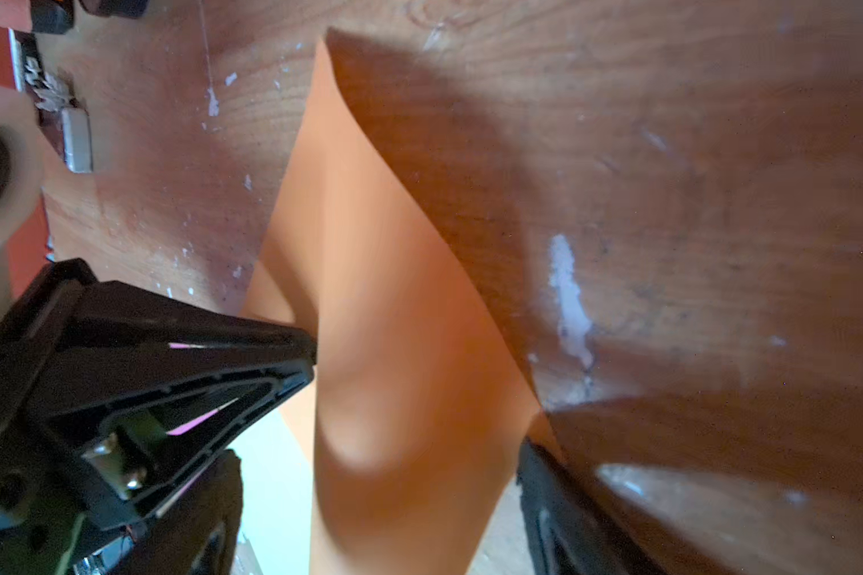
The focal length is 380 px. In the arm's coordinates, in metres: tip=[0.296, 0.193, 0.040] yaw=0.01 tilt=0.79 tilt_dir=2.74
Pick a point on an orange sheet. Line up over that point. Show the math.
Orange sheet: at (413, 432)
Spot straight below the gripper: (425, 436)
Offset right in the picture ≈ -0.004 m
Offset up in the picture ≈ -0.001 m
Picture right, in the arm's axes = (cos(yaw), sin(yaw)) = (cos(0.01), sin(0.01)) = (1.000, 0.010)
Picture up, in the arm's axes = (-sin(yaw), cos(yaw)) = (-0.010, 1.000)
Move = offset right * picture right + offset up * picture up = -0.004 * (1.000, 0.010) + (-0.001) * (-0.010, 1.000) = (-0.004, -0.001) m
Target = tip + move = (0.296, 0.193) + (-0.004, -0.001) = (0.292, 0.192) m
Distance to move = sqrt((-0.004)^2 + (-0.001)^2) = 0.004 m
Lined up before the move (within 0.02 m)? 0.004 < 0.02, so yes
